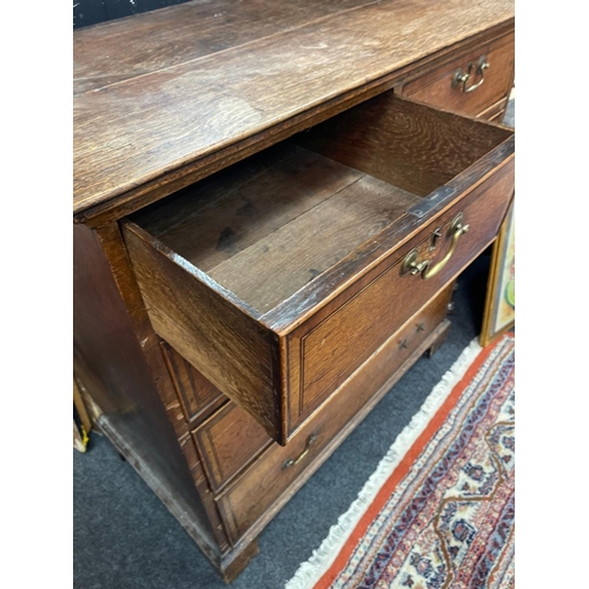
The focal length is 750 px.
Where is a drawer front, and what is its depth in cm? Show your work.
Pixel: (386, 298)
Edge pixels: (290, 392), (511, 180)
Size in pixels = sqrt((511 - 290)^2 + (392 - 180)^2) = 306 px
Real size ≈ 35.1 cm
Distance from the camera = focal length * real size / size in pixels = 750 * 35.1 / 306 = 86.0 cm
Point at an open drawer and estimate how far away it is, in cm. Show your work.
Pixel: (321, 251)
Edge pixels: (165, 339), (511, 131)
Size in pixels = sqrt((511 - 165)^2 + (339 - 131)^2) = 404 px
Real size ≈ 52.0 cm
Distance from the camera = focal length * real size / size in pixels = 750 * 52.0 / 404 = 96.5 cm
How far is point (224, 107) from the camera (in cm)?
90.8
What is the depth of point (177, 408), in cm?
102.2
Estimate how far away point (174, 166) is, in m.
0.826
